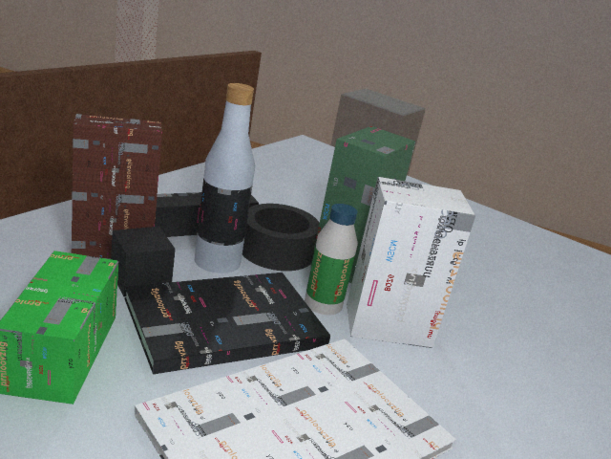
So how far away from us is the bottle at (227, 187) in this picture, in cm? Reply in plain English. Estimated at 75.2 cm.
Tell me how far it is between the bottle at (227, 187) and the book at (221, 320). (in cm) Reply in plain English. Best guess: 16.1 cm.
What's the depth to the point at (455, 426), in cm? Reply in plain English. About 62.7 cm from the camera.
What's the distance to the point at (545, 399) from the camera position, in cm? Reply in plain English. I'd estimate 69.1 cm.
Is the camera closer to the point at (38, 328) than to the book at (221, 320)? Yes.
